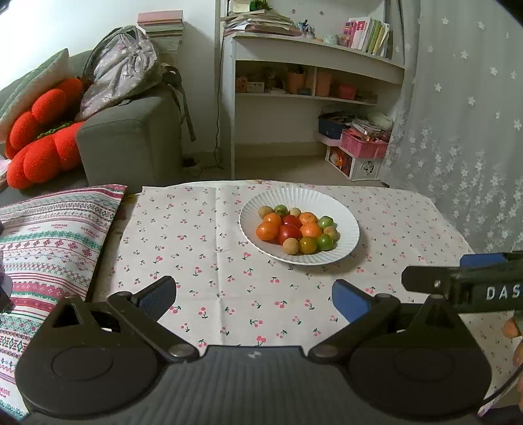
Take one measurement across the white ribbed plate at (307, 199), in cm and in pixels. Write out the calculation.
True size ≈ 20.8 cm
Edges: (239, 217), (359, 236)
Size in pixels = √((359 - 239)² + (236 - 217)²) = 121 px
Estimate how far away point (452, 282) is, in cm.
11.2
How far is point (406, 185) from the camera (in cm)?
106.5
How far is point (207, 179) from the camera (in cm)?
127.6
